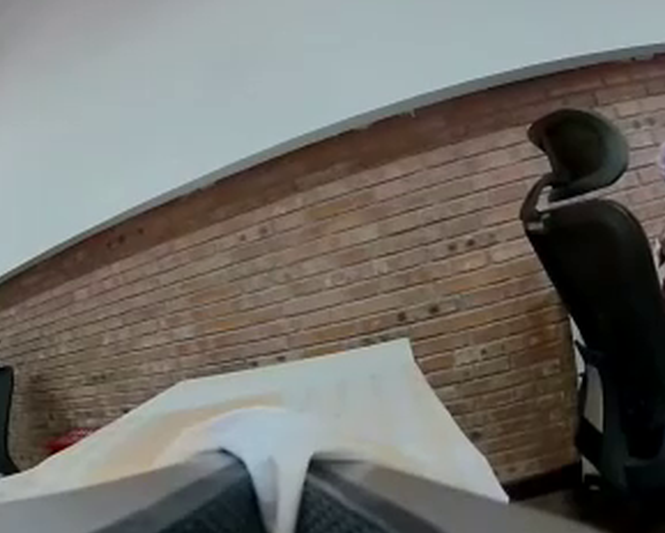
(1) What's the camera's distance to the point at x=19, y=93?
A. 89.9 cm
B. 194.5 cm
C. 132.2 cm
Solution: C.
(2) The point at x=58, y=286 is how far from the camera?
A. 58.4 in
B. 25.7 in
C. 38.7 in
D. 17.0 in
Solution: A.
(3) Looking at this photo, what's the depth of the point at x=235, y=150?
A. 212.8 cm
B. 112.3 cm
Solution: B.
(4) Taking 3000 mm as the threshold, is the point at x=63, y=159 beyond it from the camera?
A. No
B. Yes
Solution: A.
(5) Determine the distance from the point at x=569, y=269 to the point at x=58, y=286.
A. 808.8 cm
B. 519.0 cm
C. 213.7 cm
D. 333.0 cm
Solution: C.
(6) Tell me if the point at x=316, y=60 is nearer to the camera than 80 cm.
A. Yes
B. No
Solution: B.
